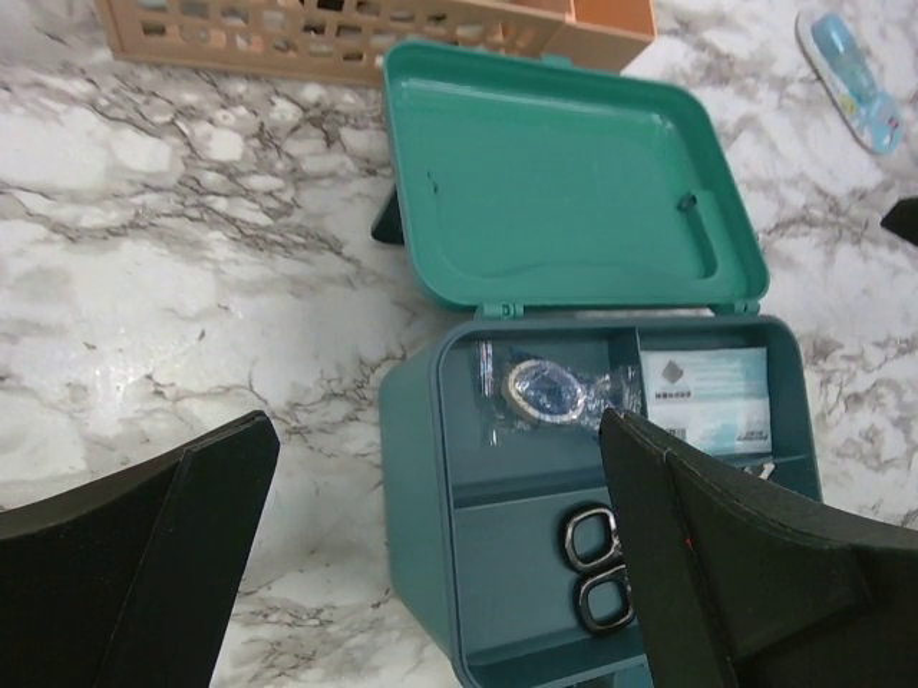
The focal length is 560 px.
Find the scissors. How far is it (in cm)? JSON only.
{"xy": [604, 566], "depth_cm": 27.1}
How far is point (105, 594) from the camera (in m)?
0.08
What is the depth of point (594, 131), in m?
0.35
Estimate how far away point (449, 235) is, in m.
0.29
